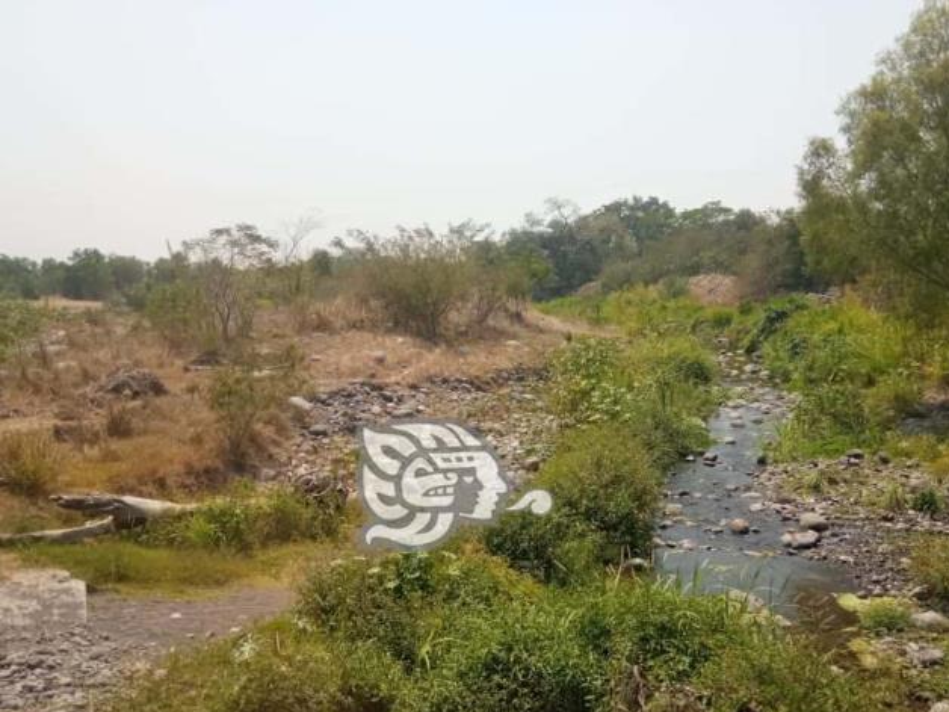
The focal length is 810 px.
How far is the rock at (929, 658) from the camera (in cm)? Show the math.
Edges: (911, 659), (944, 653)
True span: about 24.2 cm
Apparent span = sqrt((944 - 911)^2 + (659 - 653)^2) = 34 px
Depth = focal length * true span / apparent span = 810 * 24.2 / 34 = 576.5 cm
